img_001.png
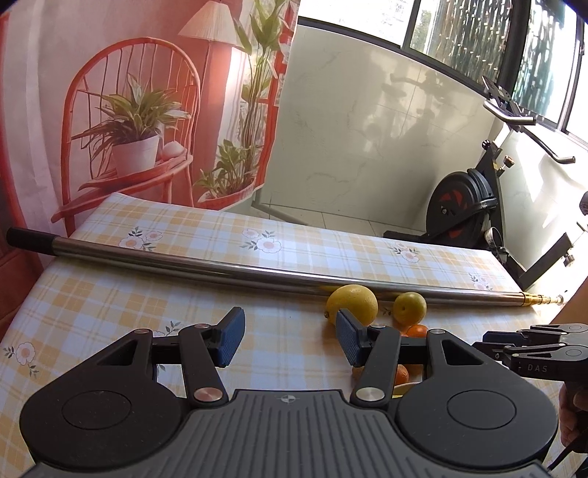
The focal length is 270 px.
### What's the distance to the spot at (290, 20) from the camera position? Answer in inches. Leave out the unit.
31.0

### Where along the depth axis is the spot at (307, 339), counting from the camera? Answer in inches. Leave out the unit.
11.8

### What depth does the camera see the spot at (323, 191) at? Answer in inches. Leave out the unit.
57.5

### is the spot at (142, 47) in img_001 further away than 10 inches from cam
Yes

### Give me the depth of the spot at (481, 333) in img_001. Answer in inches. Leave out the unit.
13.7

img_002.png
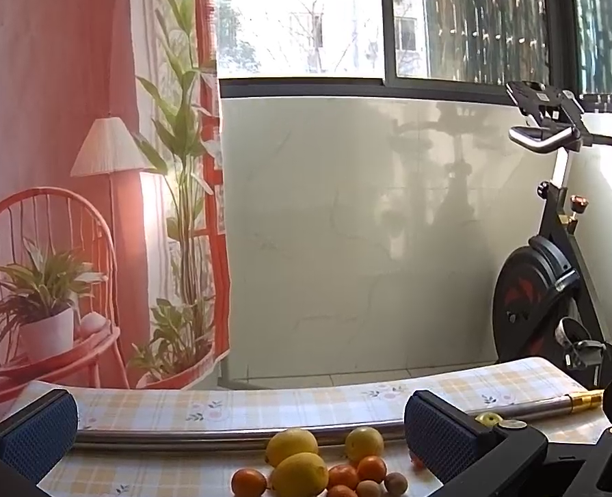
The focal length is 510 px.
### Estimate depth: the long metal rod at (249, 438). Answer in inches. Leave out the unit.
24.4

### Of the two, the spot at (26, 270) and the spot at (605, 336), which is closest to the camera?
spot at (26, 270)

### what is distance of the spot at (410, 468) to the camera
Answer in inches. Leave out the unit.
23.1

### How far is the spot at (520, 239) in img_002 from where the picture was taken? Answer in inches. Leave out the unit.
72.1

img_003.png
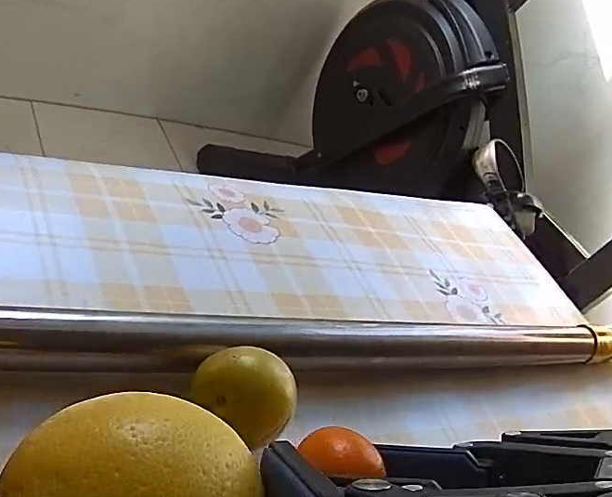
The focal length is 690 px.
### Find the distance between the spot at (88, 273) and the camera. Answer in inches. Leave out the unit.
13.7

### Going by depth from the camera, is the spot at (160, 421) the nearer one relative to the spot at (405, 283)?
Yes

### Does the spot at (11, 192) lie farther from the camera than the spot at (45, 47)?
No

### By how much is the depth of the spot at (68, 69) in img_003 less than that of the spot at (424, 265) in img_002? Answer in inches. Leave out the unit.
17.7

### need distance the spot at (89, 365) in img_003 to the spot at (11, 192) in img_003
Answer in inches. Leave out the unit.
5.5

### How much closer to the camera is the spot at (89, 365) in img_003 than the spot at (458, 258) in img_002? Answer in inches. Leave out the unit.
59.9

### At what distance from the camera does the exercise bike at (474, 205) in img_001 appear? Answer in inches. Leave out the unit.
40.5

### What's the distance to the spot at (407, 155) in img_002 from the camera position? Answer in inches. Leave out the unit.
67.2

